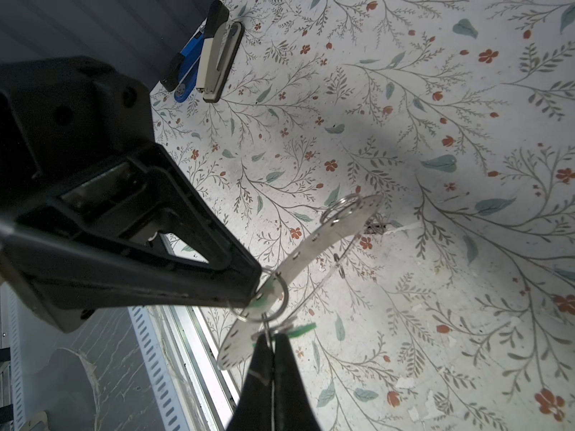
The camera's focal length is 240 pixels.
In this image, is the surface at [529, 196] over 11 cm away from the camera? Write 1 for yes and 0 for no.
1
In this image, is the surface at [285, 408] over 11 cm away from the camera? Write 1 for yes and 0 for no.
0
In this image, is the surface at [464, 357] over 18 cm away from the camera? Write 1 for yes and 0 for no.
1
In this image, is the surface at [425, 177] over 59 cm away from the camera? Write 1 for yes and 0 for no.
0
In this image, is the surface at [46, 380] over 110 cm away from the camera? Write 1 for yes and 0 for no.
0
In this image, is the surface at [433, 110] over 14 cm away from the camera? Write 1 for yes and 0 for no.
1
